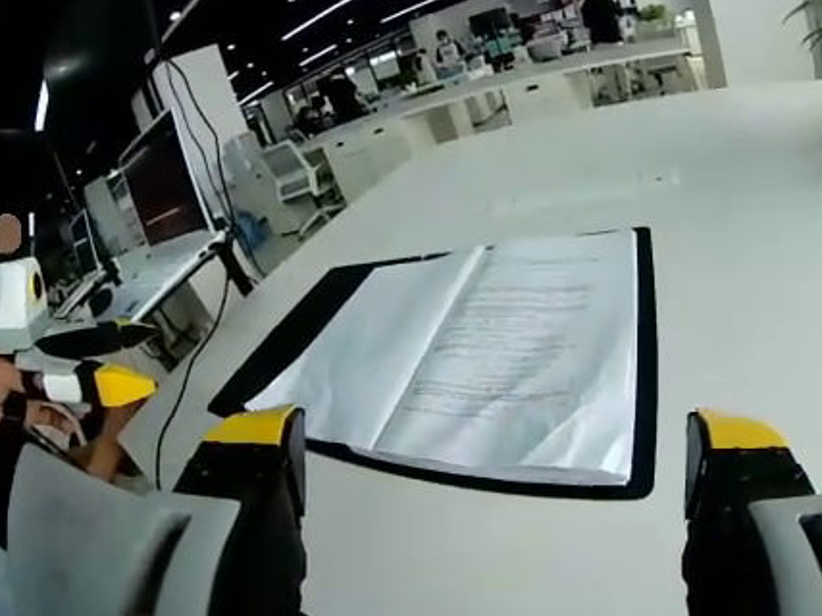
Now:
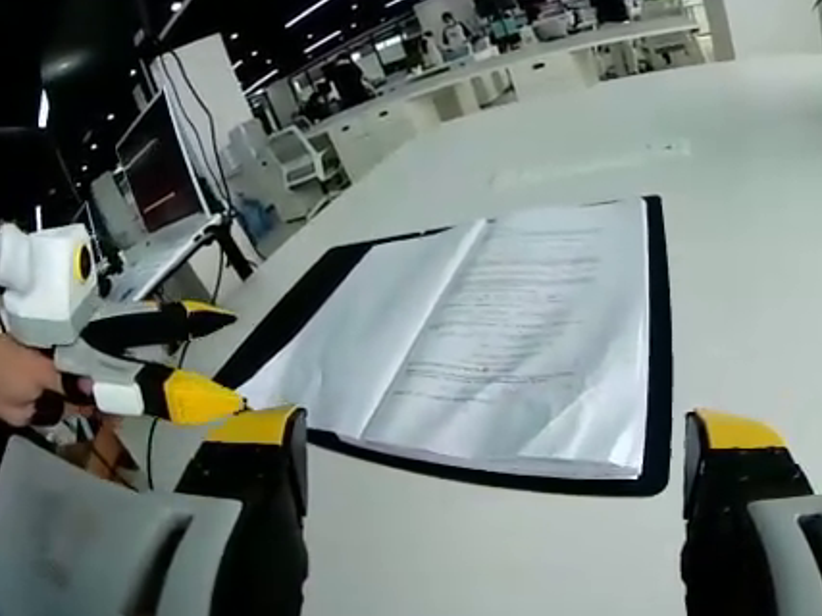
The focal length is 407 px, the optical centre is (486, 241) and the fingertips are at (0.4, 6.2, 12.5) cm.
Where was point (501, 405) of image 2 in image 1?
[503, 420]
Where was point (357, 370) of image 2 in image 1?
[366, 388]
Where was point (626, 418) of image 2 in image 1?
[616, 432]
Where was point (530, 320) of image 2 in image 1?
[528, 344]
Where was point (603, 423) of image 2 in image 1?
[595, 436]
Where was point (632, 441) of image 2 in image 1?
[621, 452]
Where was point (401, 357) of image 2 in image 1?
[408, 376]
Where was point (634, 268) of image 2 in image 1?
[624, 296]
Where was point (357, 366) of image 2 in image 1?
[365, 384]
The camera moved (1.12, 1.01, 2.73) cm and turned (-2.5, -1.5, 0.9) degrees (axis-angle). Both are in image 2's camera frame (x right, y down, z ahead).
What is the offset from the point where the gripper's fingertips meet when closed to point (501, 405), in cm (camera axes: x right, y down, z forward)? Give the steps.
Match in image 1: (503, 420)
Lens distortion: small
Corrected for the turn = (503, 420) rotated by (2.5, 1.5, -0.9) degrees = (516, 399)
Disparity in x = 516 - 501 = 15 px
Pixels from centre = 516 - 486 = 30 px
Depth = (focal length * move right - pixels from centre * move ahead) / disparity = (407 * 1.12 - 30 * 2.73) / 15 = (455.84 - 81.9) / 15 = 373.94 / 15 = 24.9 cm
Right of the camera ~ 1.0 cm
Down from the camera ~ 10.6 cm
Offset = (right, down, depth) - fingertips = (1.0, 10.6, 24.9) - (0.4, 6.2, 12.5) = (0.6, 4.4, 12.4) cm
Would the fingertips close on that exact spot? no
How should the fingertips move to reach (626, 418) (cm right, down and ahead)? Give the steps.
Match in image 1: (616, 432)
Lens distortion: too large to triangulate
Depth ~ 19.8 cm
Right of the camera ~ 7.7 cm
Down from the camera ~ 9.7 cm
Offset = (right, down, depth) - fingertips = (7.7, 9.7, 19.8) - (0.4, 6.2, 12.5) = (7.3, 3.5, 7.3) cm
Would the fingertips close on that exact spot? no
